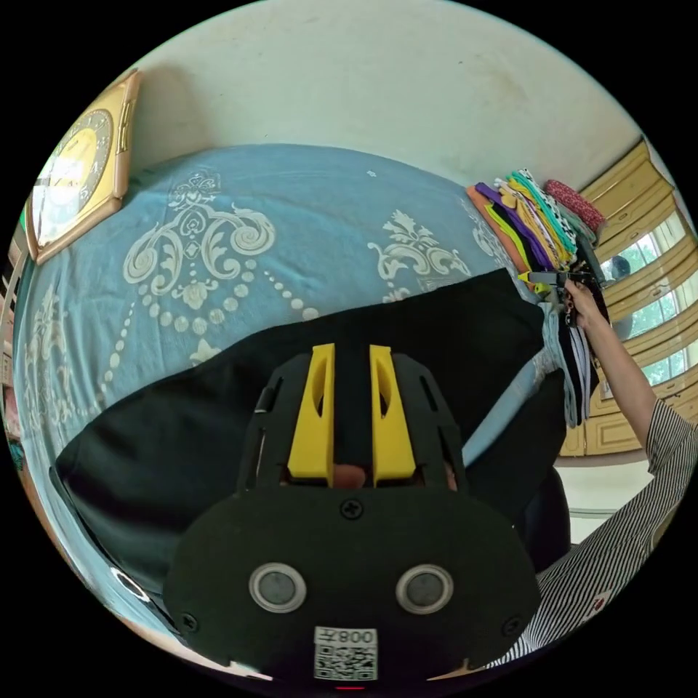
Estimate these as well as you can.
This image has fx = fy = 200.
[request] Is the surface at (291, 323) less than 60 cm out from the lens? True or false?
[reply] true
[request] Tell me the distance between the camera and the surface at (248, 273). Measure in centimetres. Just the number.
[reply] 26.2
[request] How far is the surface at (291, 323) from the surface at (502, 443)? Measure in centimetres. Just the number.
[reply] 46.1
[request] From the camera's point of view, which is nearer: the surface at (350, 436) or the surface at (392, 309)?
[reply] surface at (350, 436)
[request] distance camera the surface at (502, 443)
Measure in centimetres. Just the number.
[reply] 33.2
[request] If I drew a straight line from the surface at (248, 273) to the surface at (392, 309), how long would it be? Measure in centimetres. Just the number.
[reply] 22.7
